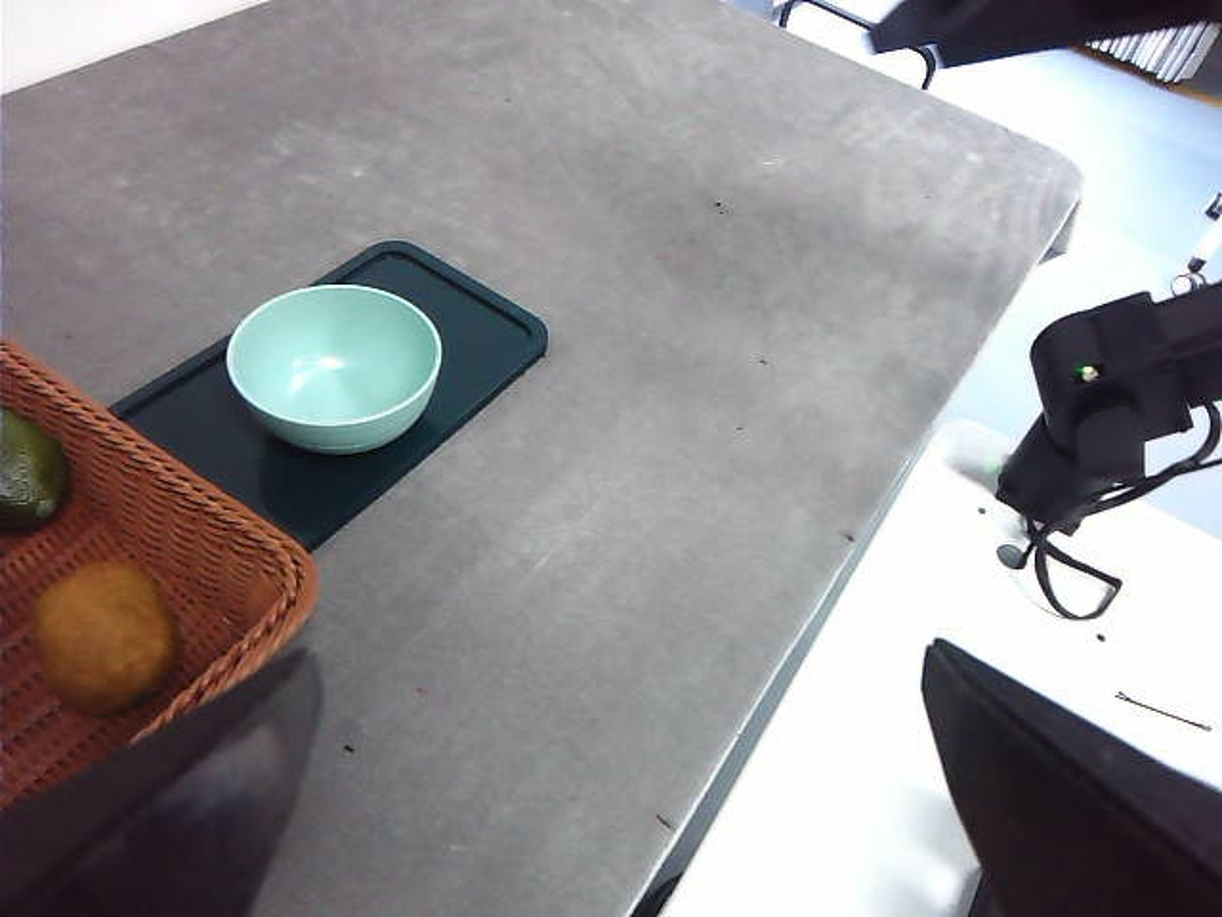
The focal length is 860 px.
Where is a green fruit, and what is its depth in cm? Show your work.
Pixel: (31, 457)
Opposite edges: (34, 425), (34, 528)
Apparent size = 528 - 425 = 103 px
Physical size ~ 5.4 cm
Depth = focal length * physical size / apparent size = 860 * 5.4 / 103 = 45.1 cm
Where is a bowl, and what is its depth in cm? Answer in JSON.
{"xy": [333, 363], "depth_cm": 57.8}
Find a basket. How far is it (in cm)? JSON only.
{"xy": [239, 583], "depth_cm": 43.9}
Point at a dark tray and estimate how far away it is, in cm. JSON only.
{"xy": [188, 409], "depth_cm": 54.6}
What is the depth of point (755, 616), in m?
0.508
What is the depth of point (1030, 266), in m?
0.782
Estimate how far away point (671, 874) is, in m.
0.416
